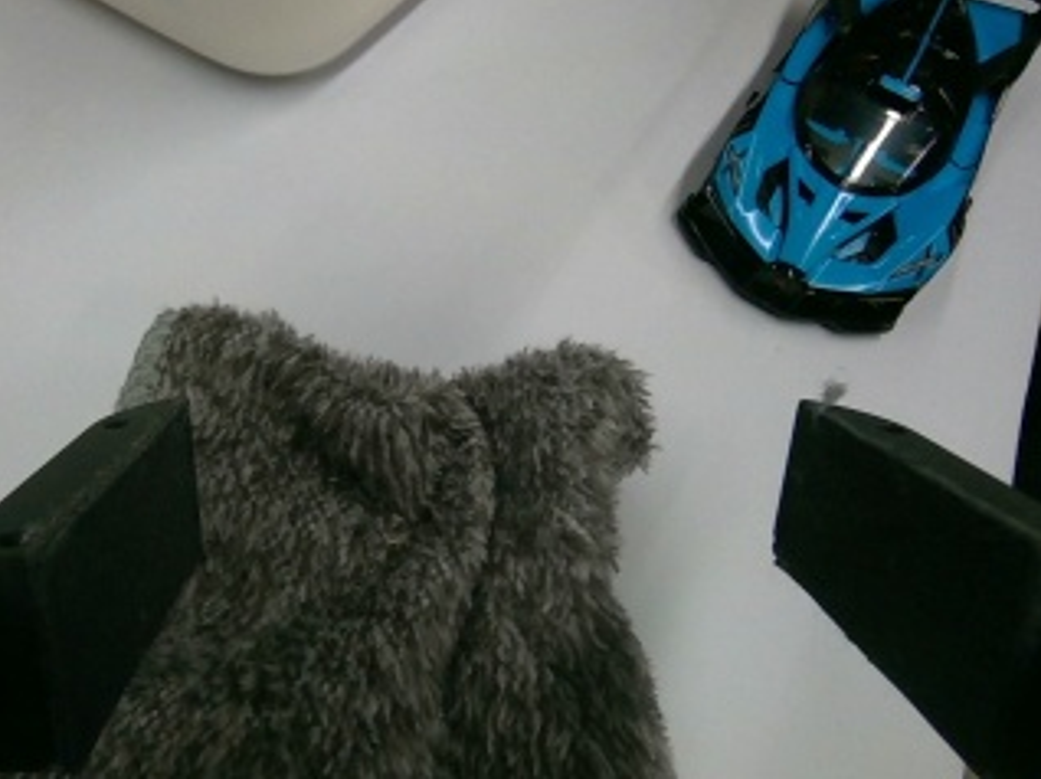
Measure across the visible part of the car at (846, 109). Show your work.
True size ≈ 6.5 cm
Edges: (778, 66), (971, 189)
Size in the image = sqrt((971 - 778)^2 + (189 - 66)^2) = 229 px
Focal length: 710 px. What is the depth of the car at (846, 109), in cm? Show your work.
Distance from the camera = focal length * true size / size in the image = 710 * 6.5 / 229 = 20.2 cm
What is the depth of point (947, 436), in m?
0.189
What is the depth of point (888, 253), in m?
0.189
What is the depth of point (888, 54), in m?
0.211
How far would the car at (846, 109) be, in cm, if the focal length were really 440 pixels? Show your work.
Distance from the camera = focal length * true size / size in the image = 440 * 6.5 / 229 = 12.5 cm
